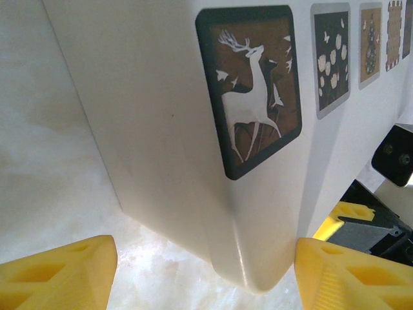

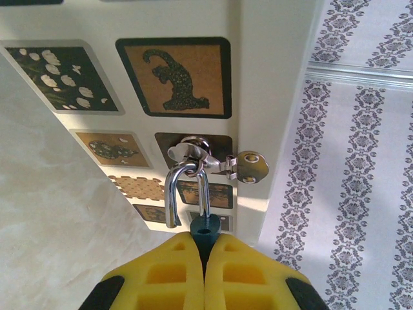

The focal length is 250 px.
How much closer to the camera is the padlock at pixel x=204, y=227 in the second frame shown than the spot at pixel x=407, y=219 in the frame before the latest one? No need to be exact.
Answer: 11 cm
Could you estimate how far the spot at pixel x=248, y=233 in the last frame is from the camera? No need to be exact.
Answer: 16 cm
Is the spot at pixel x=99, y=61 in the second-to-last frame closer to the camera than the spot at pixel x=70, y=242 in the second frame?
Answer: yes
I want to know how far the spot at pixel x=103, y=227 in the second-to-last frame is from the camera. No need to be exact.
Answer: 13 cm
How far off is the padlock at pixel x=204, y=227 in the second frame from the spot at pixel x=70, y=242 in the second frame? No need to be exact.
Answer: 11 cm
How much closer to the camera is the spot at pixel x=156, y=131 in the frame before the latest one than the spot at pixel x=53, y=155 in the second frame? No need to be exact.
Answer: 5 cm
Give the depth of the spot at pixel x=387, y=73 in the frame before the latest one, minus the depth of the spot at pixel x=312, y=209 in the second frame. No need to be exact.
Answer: -50 cm
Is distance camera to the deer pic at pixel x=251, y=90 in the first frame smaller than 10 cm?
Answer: yes
